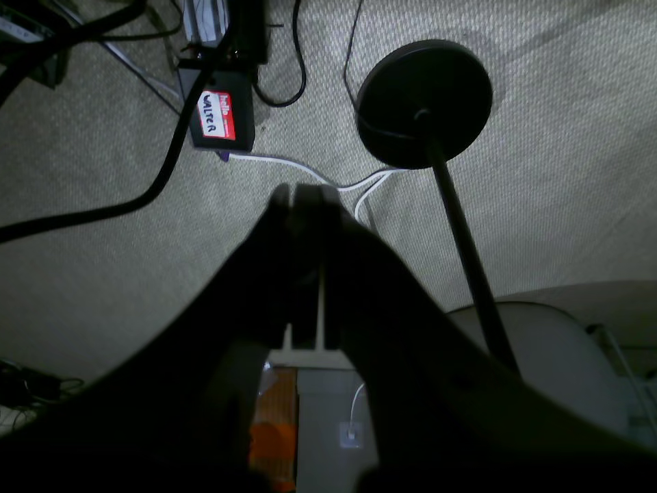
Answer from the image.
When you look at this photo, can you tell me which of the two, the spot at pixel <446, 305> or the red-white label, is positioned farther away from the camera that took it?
The spot at pixel <446, 305> is further.
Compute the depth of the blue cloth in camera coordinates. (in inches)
I don't see any blue cloth in this image.
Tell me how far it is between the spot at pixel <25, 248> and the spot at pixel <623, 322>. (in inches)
Straight line: 67.5 inches.
